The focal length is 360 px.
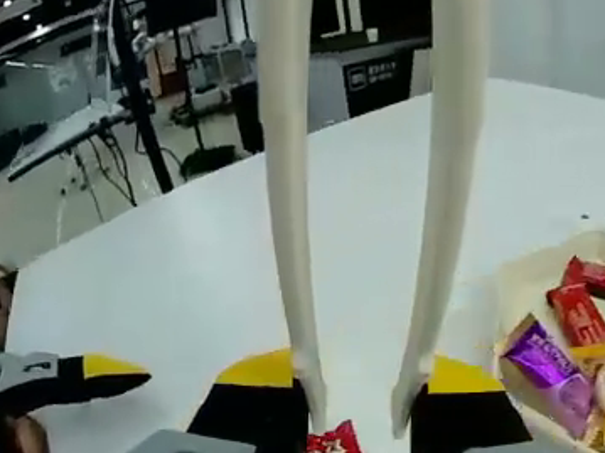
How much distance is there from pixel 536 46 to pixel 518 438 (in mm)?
2479

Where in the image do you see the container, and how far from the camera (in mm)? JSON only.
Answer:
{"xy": [519, 278], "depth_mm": 229}

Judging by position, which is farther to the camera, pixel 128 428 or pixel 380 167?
pixel 380 167

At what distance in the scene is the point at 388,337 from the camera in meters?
0.244

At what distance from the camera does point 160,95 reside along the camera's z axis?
4910mm

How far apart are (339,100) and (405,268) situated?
1.966 m

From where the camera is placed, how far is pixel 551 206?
0.320 m

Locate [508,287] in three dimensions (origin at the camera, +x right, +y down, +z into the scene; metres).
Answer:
(0.148, 0.048, 0.227)

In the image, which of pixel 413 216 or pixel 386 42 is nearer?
pixel 413 216

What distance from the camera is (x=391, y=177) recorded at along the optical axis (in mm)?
444

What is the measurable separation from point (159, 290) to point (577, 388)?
0.359 metres

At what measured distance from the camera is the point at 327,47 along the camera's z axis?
2.106m

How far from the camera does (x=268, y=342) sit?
10.37 inches

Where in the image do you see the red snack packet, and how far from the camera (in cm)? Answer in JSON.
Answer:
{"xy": [334, 450], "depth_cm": 16.9}

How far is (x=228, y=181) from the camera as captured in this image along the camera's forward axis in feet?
1.750

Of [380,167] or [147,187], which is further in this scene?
[147,187]

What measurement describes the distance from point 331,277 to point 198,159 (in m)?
2.580

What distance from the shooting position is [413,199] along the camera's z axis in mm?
392

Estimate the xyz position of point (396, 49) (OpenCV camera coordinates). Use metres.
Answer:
(0.582, -1.130, 2.014)
